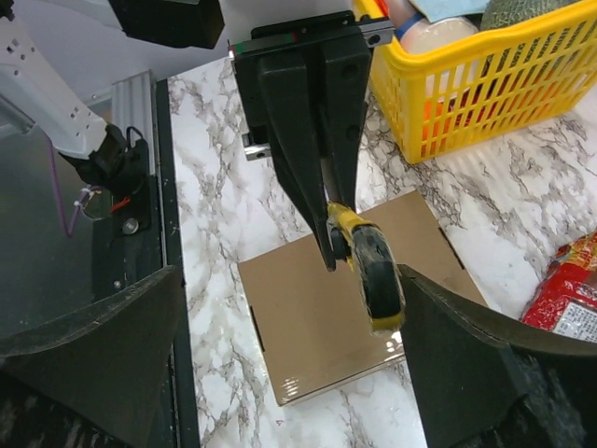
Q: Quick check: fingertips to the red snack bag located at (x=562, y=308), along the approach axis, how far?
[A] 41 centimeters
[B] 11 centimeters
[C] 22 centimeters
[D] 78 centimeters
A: B
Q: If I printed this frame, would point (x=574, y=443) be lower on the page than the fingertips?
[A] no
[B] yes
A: B
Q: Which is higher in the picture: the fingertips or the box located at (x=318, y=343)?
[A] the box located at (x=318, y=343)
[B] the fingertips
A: B
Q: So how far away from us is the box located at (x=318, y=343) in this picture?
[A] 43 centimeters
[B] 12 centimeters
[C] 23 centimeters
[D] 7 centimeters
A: A
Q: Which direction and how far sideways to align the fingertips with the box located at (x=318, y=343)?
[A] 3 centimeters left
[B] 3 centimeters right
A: B
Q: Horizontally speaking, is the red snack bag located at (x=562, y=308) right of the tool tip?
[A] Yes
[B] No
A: A
